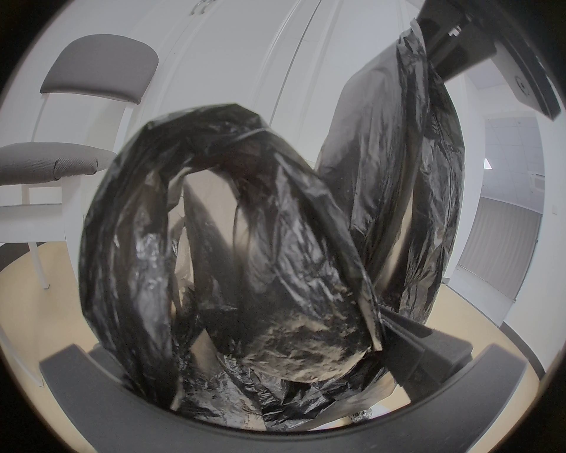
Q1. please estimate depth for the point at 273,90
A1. 31.9 centimeters

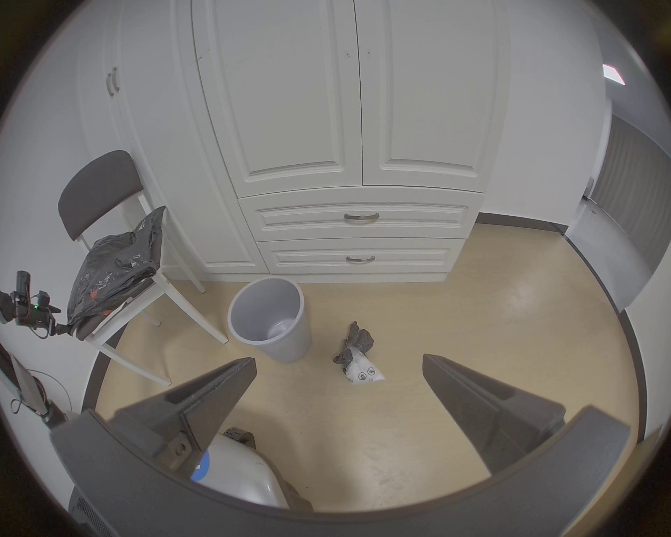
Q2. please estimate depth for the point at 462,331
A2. 60.4 centimeters

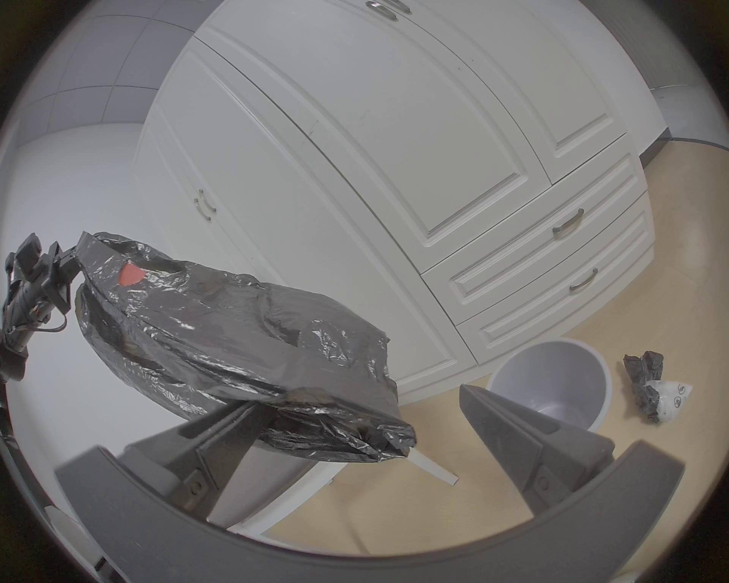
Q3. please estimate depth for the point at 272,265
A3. 56.2 centimeters

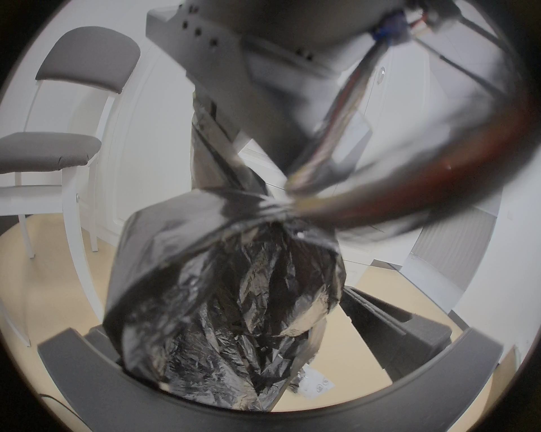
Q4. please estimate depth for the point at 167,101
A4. 30.6 centimeters

